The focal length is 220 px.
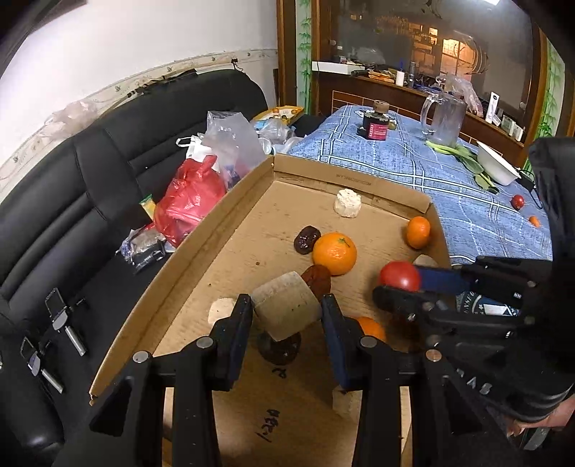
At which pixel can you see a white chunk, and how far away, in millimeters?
[347,203], 224 millimeters

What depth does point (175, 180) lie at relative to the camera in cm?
52.6

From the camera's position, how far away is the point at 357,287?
6.91 inches

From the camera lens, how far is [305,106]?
133.3 cm

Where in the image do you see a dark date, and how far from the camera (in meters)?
(306, 240), 0.187 meters

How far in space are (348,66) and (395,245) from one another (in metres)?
1.10

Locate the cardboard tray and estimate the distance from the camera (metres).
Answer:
[201,248], 0.171 metres

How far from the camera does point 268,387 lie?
0.12 meters

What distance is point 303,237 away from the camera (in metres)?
0.19

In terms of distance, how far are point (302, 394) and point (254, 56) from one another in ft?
5.63

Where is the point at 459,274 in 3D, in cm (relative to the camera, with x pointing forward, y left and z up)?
(11.6, -11.8, -2.2)

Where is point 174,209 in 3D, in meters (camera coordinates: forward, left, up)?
(0.533, 0.299, 0.086)

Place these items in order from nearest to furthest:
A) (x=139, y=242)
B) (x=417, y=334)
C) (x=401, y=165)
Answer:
(x=417, y=334) < (x=401, y=165) < (x=139, y=242)

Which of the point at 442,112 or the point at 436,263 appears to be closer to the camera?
the point at 436,263

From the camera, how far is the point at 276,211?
0.24 m

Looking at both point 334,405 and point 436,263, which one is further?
point 436,263

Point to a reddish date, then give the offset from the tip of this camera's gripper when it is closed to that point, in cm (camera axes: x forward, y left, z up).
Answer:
(317,278), offset (2.2, -2.2, 0.9)

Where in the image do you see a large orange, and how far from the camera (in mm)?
[334,253], 164 mm

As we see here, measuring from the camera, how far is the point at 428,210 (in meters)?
0.22

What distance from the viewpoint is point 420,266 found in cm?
14.6

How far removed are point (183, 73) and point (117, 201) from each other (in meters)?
0.75

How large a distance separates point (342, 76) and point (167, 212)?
3.552 feet

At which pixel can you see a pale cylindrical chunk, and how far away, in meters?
[286, 310], 0.107 meters
